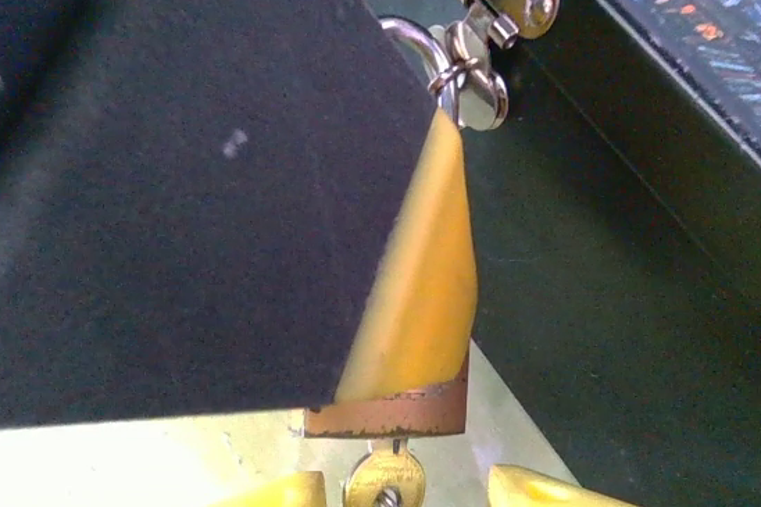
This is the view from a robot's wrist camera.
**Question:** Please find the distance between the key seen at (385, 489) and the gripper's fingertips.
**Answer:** Approximately 0.2 inches.

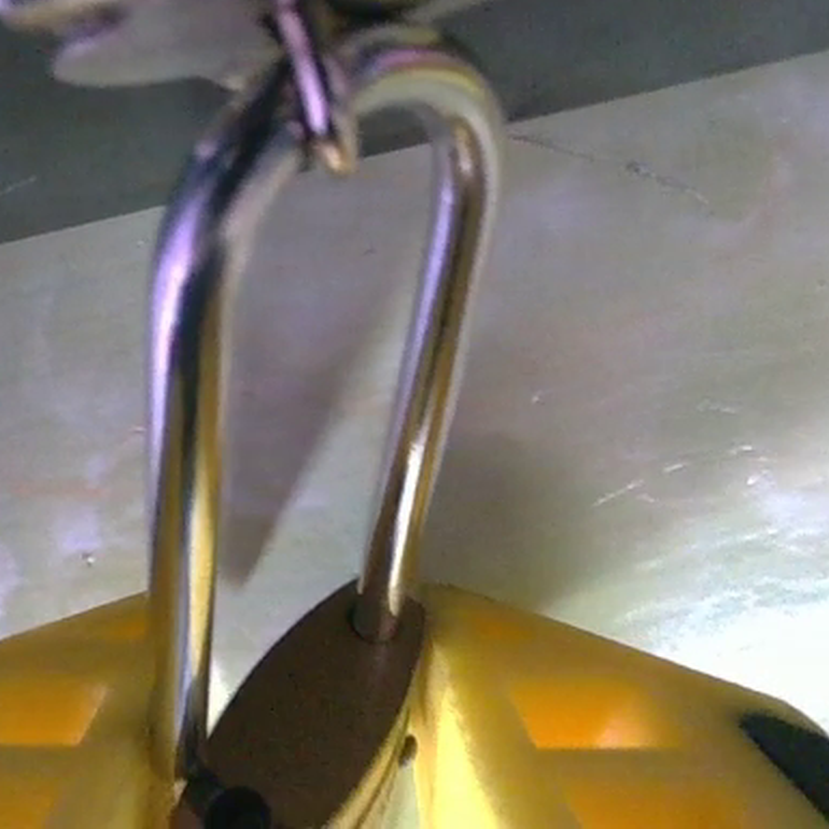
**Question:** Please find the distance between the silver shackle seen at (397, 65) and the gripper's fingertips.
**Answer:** Approximately 2.4 inches.

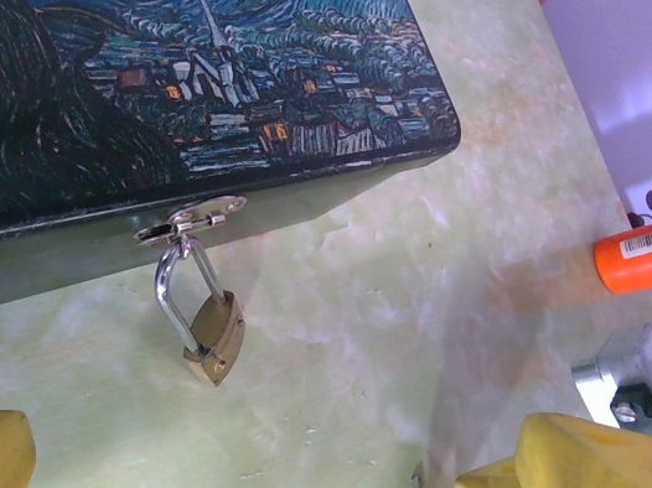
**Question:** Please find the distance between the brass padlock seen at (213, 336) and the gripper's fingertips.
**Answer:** Approximately 3.2 inches.

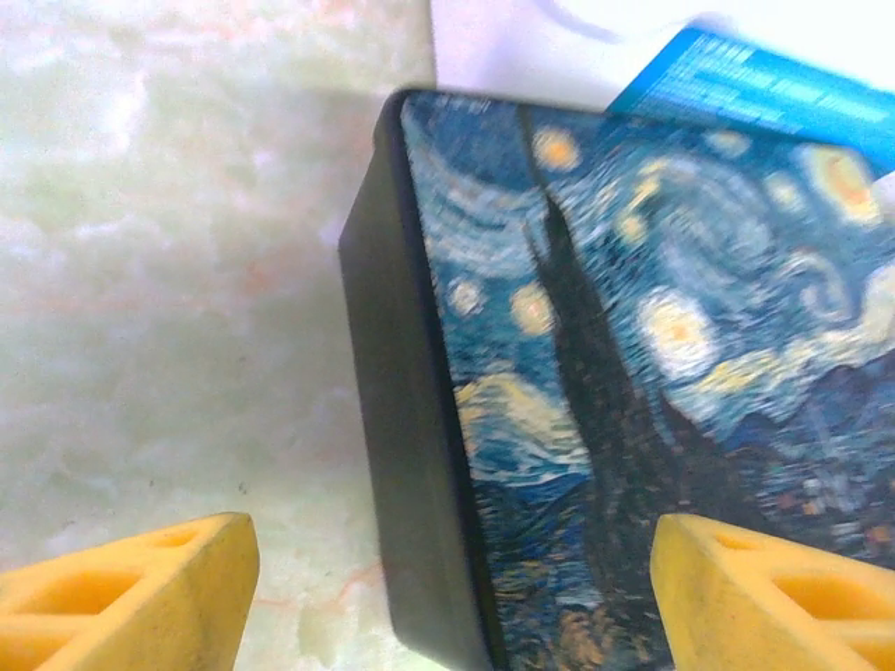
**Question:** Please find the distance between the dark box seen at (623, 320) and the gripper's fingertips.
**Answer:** Approximately 4.0 inches.

